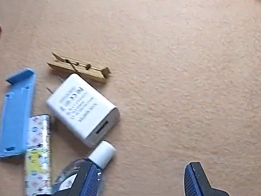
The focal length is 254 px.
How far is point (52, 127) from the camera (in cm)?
20.1
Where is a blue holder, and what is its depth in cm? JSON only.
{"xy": [17, 113], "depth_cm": 20.1}
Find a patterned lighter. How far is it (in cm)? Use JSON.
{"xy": [37, 159], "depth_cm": 18.1}
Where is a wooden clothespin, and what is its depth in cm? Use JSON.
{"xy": [80, 67], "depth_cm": 20.9}
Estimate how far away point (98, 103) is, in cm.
18.0
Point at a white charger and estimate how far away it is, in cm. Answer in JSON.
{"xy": [84, 115], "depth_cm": 17.7}
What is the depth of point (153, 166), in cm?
17.8
